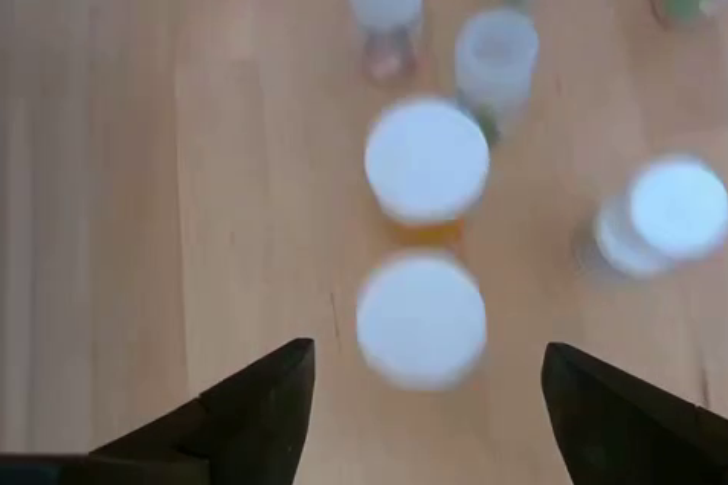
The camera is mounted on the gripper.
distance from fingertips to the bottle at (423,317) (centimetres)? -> about 7.2cm
